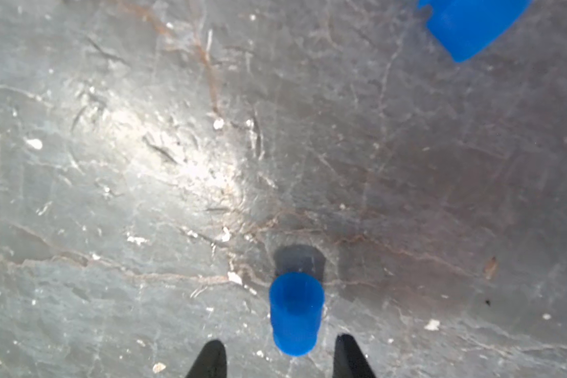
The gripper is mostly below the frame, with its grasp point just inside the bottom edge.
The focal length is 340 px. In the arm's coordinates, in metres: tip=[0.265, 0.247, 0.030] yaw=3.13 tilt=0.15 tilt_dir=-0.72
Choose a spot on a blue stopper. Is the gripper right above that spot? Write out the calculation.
Blue stopper: pixel (294, 291)
Going straight down, the gripper lands at: (279, 344)
Gap right in the picture: about 0.004 m
Gap up in the picture: about 0.014 m
Picture right, in the arm's axes = (cos(yaw), sin(yaw)) = (cos(3.13), sin(3.13)) = (-1.000, 0.012)
Picture up, in the arm's axes = (-sin(yaw), cos(yaw)) = (-0.012, -1.000)
Move = gap right * picture right + gap up * picture up = 0.004 * (-1.000, 0.012) + 0.014 * (-0.012, -1.000) = (-0.004, -0.014) m
New position = tip + move = (0.265, 0.247) + (-0.004, -0.014) = (0.261, 0.233) m
Length of the move = sqrt((-0.004)^2 + (-0.014)^2) = 0.015 m
Lined up (within 0.02 m)? 0.015 < 0.02, so yes
